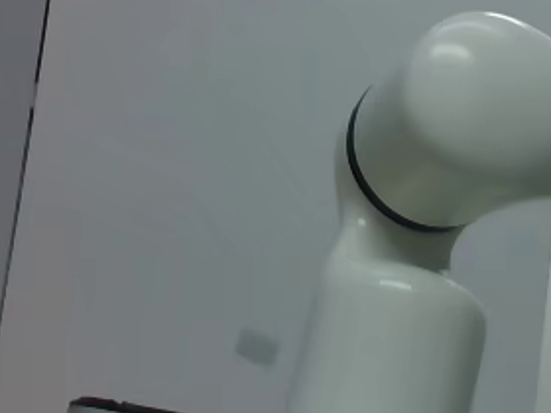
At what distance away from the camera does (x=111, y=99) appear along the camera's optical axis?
0.915 m

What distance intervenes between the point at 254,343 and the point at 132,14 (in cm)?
26.8

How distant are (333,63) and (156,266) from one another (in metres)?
0.200

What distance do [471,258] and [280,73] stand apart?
19.7cm

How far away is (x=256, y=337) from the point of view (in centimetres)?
86.9

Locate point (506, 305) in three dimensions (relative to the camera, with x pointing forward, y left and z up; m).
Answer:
(0.837, -0.162, -0.070)

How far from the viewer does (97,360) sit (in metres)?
0.891

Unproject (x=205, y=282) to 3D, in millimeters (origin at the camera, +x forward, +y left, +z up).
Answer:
(883, 52, -56)

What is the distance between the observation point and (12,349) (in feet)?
2.968

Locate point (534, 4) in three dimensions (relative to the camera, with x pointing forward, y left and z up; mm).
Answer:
(862, -186, 145)

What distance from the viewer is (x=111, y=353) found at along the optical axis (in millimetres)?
889

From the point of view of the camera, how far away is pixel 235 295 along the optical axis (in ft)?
2.876

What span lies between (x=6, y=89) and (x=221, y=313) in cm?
22.8

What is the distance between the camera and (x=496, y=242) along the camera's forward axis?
0.844 metres

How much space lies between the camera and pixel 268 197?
88.1 cm

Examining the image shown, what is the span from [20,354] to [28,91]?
200 mm

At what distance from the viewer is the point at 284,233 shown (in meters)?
0.875
